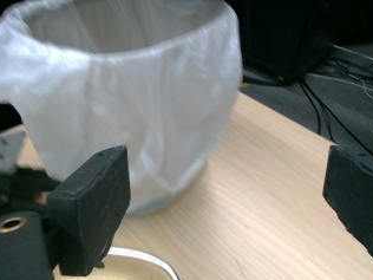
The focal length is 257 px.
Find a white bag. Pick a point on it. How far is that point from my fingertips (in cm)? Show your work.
Where the fingertips would meet: at (223, 161), depth ≈ 11.2 cm
White bag: at (131, 100), depth ≈ 21.1 cm
Ahead = object depth - fingertip depth = 21.1 - 11.2 = 9.9 cm
Right of the fingertips ≈ -6.8 cm
Down from the fingertips ≈ -4.2 cm
Total distance = √(ahead² + right² + down²) = √(9.9² + (-6.8)² + (-4.2)²) = 12.7 cm
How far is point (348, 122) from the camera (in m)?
1.55
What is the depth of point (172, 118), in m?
0.24
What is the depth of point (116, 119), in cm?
22.2
